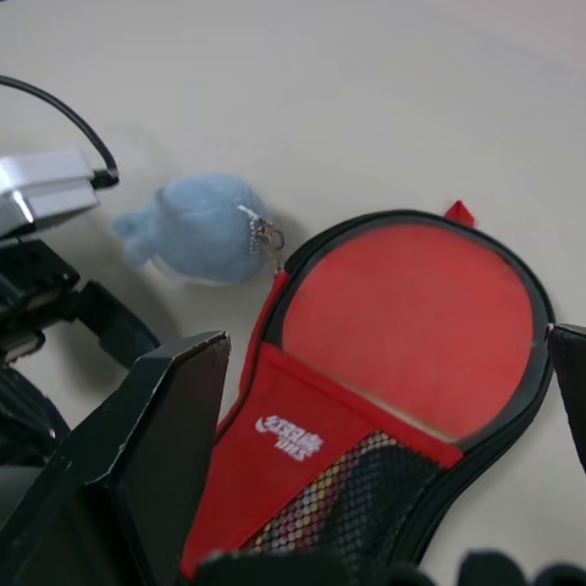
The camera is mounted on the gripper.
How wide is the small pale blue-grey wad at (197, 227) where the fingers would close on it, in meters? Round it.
About 0.08 m.
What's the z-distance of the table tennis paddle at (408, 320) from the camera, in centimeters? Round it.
About 30 cm.
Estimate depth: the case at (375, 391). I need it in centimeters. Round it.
About 27 cm.
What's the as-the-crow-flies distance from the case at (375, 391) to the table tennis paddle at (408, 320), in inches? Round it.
About 2 in.
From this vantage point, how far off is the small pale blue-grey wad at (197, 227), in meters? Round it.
About 0.29 m.
